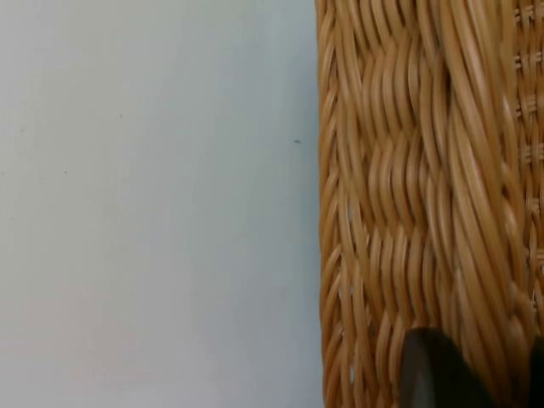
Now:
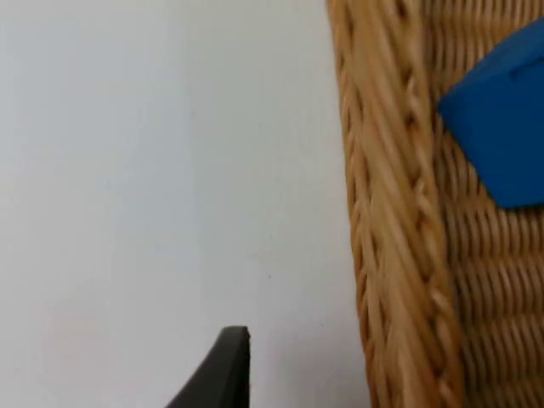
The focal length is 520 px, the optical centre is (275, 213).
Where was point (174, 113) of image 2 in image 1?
out of view
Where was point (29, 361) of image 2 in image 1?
out of view
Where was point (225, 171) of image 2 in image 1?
out of view
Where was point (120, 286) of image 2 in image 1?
out of view
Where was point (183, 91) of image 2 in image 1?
out of view
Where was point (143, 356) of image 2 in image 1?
out of view
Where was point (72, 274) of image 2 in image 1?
out of view
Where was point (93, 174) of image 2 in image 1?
out of view
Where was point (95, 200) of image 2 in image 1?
out of view
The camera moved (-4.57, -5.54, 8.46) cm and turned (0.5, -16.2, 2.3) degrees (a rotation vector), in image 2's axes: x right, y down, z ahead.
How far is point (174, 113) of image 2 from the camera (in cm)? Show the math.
Match in image 1: out of view, so can't triangulate
Depth by eye ≈ 18.2 cm
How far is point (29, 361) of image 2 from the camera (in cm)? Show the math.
Match in image 1: out of view, so can't triangulate
Depth by eye ≈ 15.9 cm
